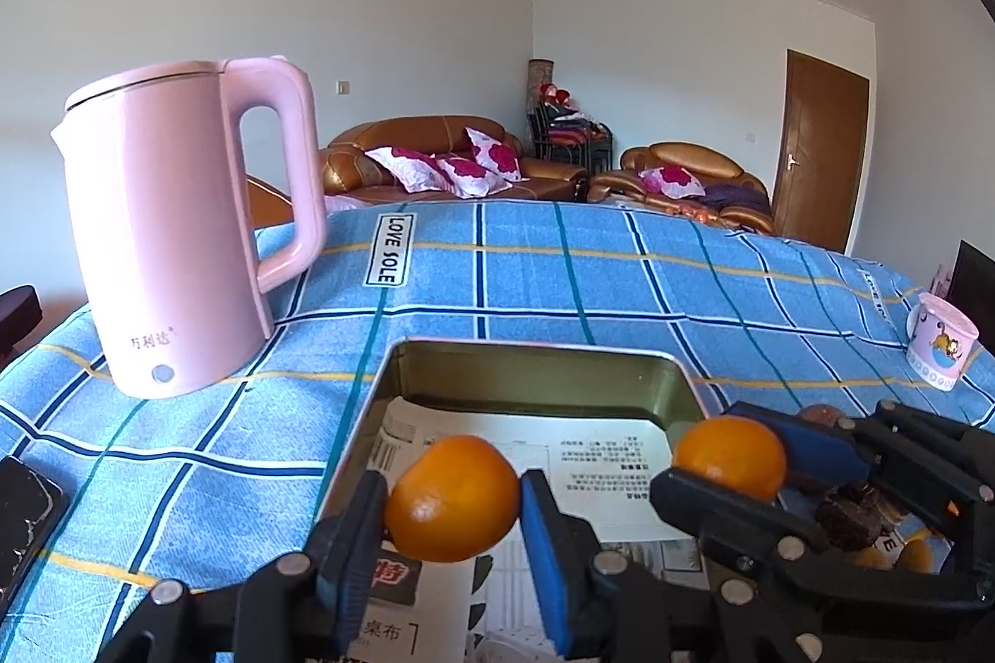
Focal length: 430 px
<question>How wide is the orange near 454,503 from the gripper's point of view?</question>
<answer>approx. 37 millimeters</answer>
